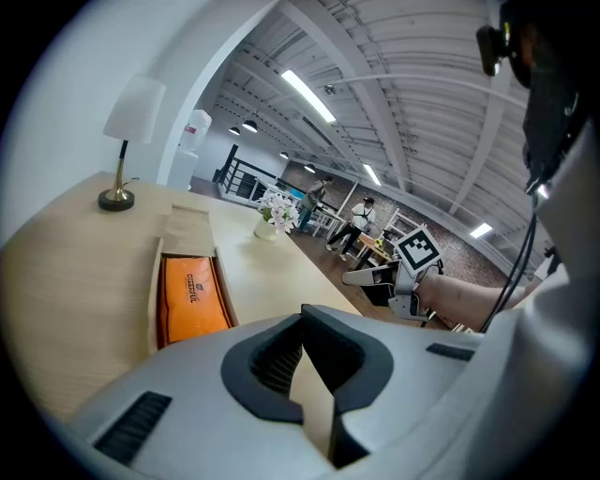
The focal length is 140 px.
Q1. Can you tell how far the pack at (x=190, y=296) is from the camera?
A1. 15.6 cm

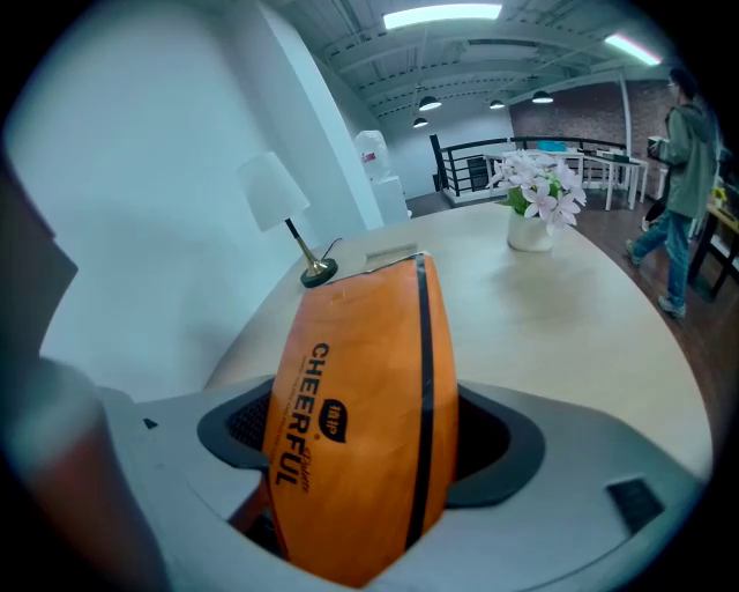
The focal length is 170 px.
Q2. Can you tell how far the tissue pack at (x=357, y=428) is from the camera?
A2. 6.5 cm

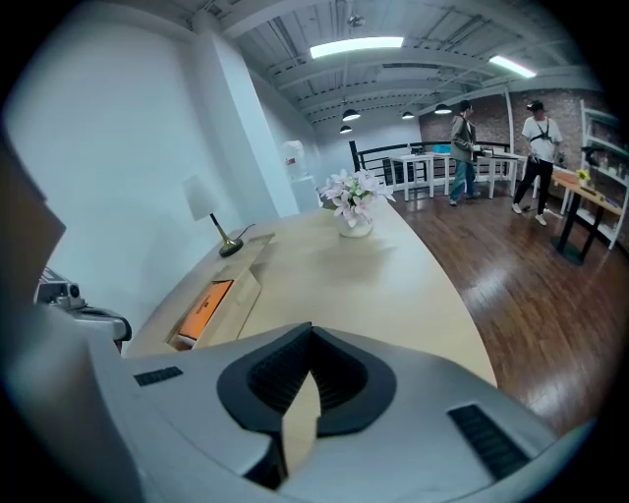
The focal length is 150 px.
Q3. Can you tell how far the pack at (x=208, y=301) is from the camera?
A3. 27.0 cm

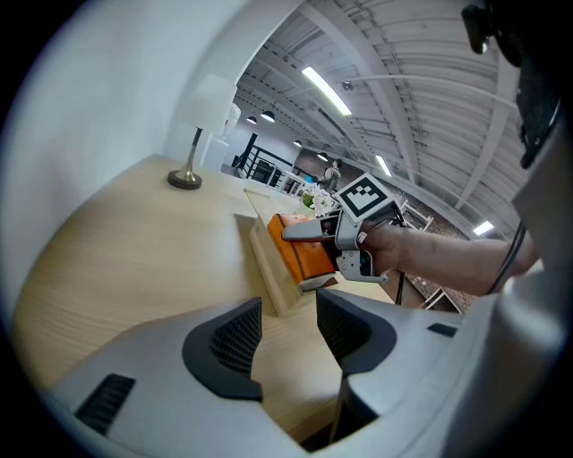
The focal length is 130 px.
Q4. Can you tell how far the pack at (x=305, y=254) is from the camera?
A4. 21.9 cm

